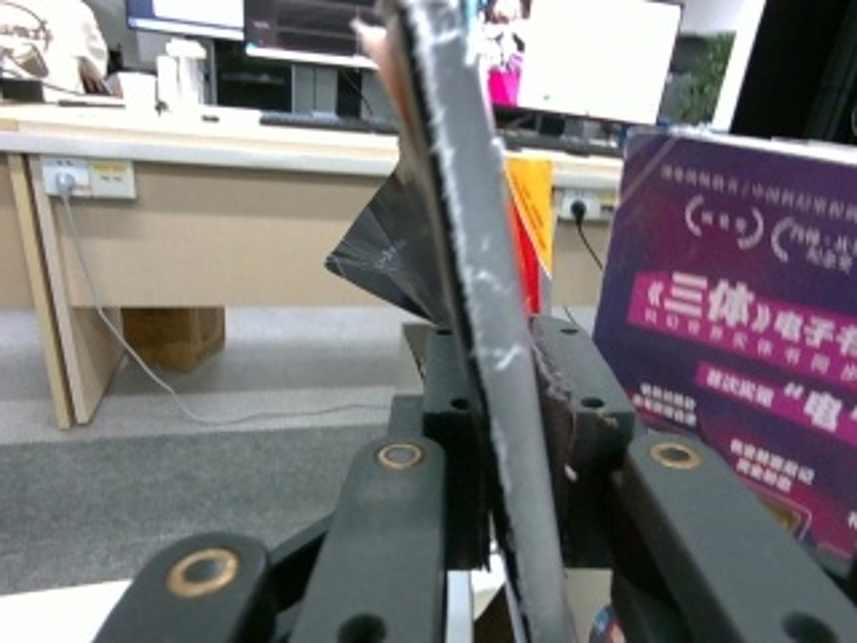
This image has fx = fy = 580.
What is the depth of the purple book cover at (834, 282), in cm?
20.4
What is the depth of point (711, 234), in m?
0.225
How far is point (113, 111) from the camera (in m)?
1.342
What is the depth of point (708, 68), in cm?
372.8
